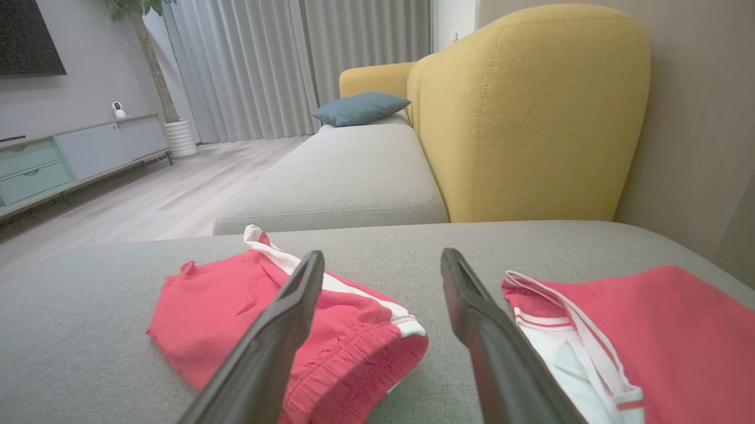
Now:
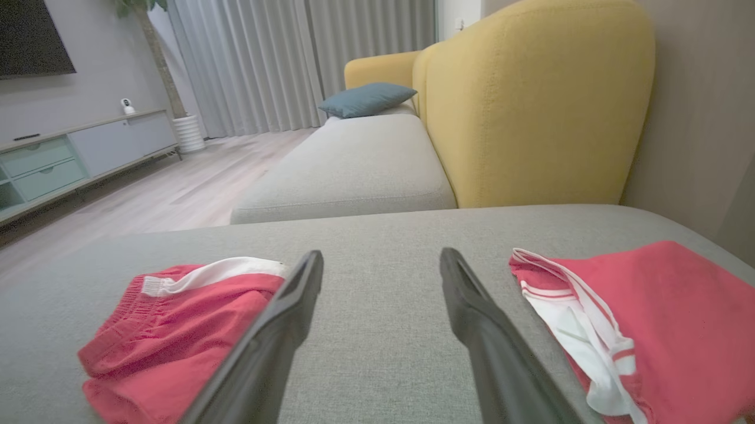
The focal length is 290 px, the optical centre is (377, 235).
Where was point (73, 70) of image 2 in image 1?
[63, 72]
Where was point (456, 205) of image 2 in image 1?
[448, 218]
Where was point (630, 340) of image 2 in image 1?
[638, 389]
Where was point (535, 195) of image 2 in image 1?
[529, 209]
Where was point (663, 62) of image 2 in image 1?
[659, 77]
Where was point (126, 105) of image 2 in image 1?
[117, 108]
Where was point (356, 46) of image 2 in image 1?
[352, 55]
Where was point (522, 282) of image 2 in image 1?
[516, 309]
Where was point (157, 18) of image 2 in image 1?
[151, 23]
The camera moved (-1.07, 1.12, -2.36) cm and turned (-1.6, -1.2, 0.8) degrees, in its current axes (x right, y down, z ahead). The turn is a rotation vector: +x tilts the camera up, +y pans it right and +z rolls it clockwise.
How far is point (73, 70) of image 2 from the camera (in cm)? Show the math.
Same point in image 1: (63, 72)
Lens distortion: too large to triangulate
Depth ~ 213.2 cm
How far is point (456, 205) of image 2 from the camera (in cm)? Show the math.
Same point in image 1: (448, 218)
Lens distortion: small
With the camera's turn undone = (448, 218) rotated by (1.6, 1.2, -0.8) degrees = (454, 209)
Parallax in y = 209 - 205 = 4 px, too small to triangulate
Depth ~ 70.4 cm
